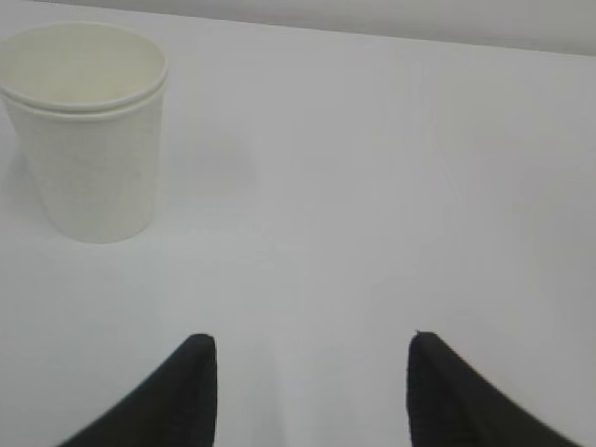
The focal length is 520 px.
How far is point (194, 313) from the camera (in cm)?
23.7
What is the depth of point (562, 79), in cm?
49.0
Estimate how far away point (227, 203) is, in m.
0.29
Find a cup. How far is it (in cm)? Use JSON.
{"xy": [83, 125], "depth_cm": 20.4}
